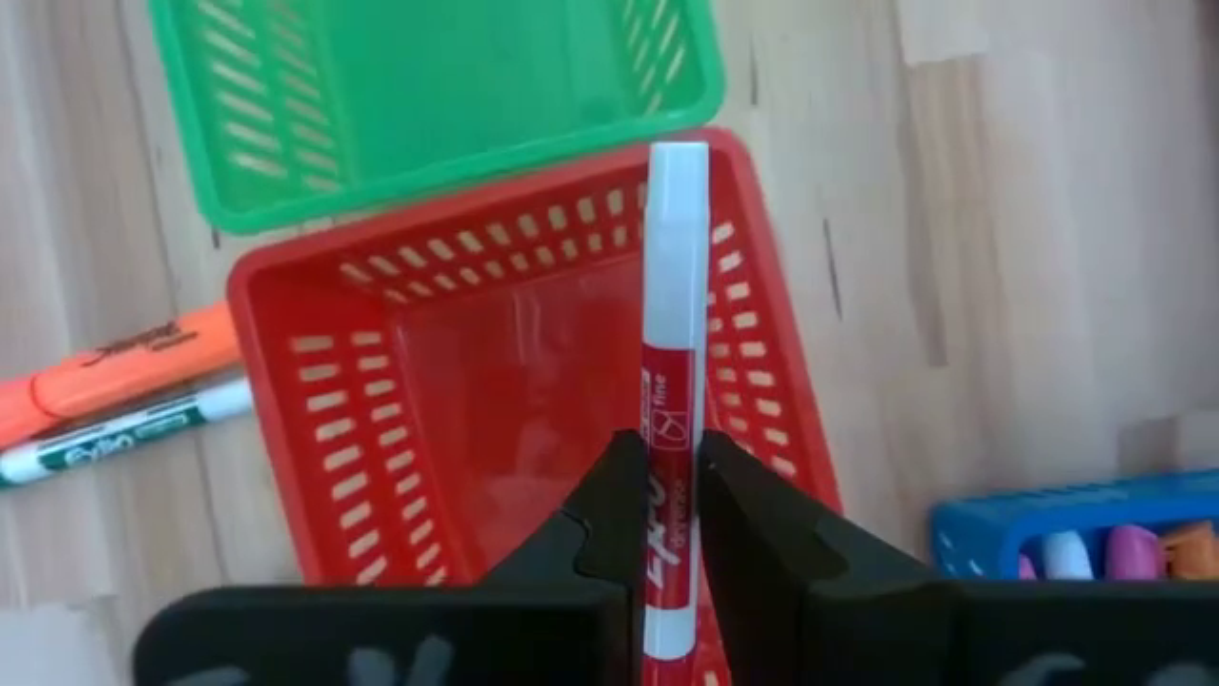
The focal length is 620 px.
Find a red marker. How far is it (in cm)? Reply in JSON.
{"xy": [671, 343], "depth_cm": 9.5}
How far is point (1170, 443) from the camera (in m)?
0.185
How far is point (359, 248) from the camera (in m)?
0.132
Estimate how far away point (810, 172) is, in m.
0.184
